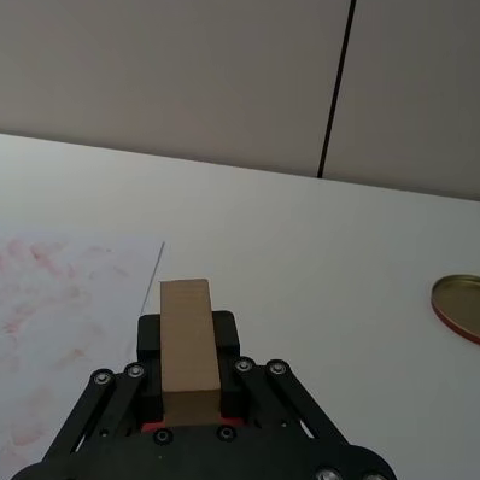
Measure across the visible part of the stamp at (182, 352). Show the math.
Real size: about 1.8 cm
Edge pixels: (161, 353), (217, 351)
Size in the image = sqrt((217 - 161)^2 + (353 - 351)^2) = 56 px
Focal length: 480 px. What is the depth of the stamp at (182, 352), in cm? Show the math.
Depth = focal length * real size / size in the image = 480 * 1.8 / 56 = 15.4 cm
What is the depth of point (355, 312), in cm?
32.2
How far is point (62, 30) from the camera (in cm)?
46.9
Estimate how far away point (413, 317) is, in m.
0.320
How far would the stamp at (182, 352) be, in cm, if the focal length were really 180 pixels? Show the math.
Depth = focal length * real size / size in the image = 180 * 1.8 / 56 = 5.8 cm
